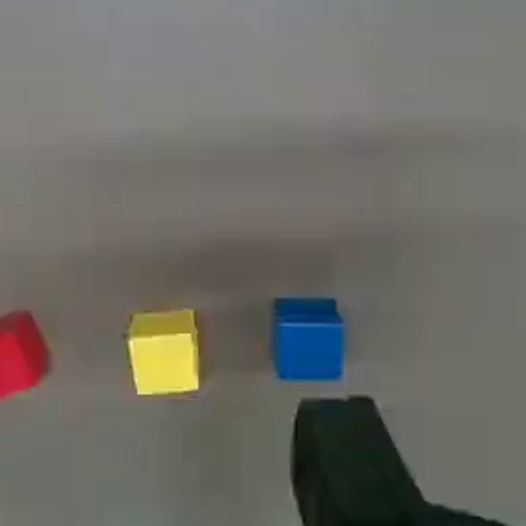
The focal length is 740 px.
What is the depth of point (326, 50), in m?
0.554
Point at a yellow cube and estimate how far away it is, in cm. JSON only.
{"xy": [164, 340], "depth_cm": 55.9}
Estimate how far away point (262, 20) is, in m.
0.551
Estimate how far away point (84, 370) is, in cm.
62.5
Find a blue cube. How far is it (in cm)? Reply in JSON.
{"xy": [307, 324], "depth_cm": 55.3}
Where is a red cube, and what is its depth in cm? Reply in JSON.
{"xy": [2, 355], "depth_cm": 56.6}
